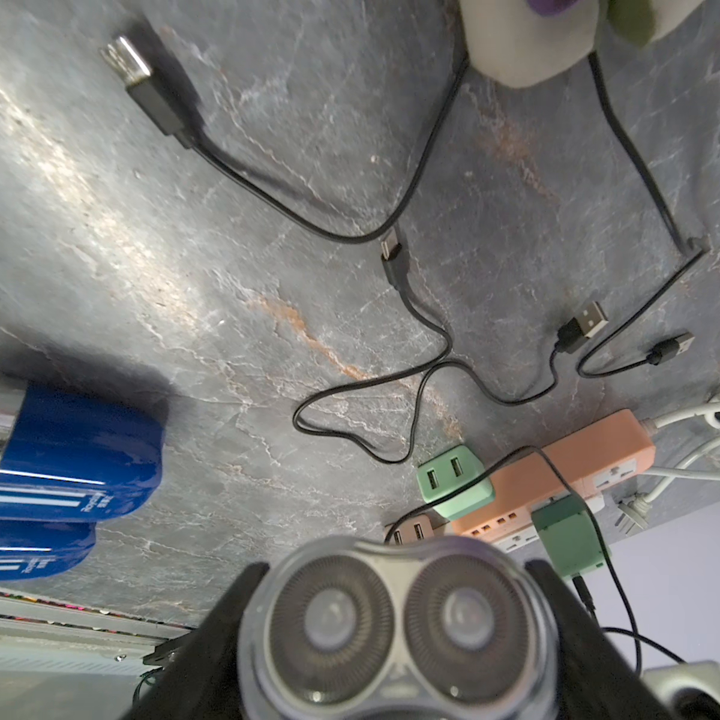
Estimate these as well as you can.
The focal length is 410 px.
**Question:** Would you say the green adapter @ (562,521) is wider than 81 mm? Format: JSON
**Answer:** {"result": false}

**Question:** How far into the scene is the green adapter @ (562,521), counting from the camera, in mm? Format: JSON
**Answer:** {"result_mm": 302}

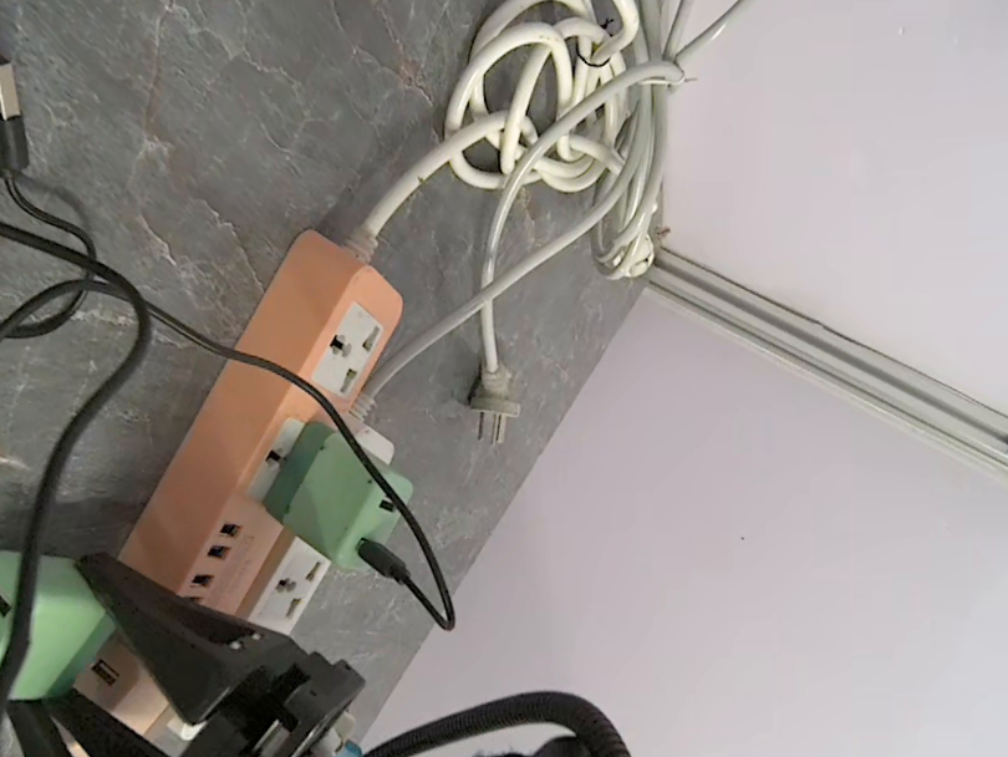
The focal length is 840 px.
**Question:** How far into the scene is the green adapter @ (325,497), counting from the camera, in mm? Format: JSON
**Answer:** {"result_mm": 330}

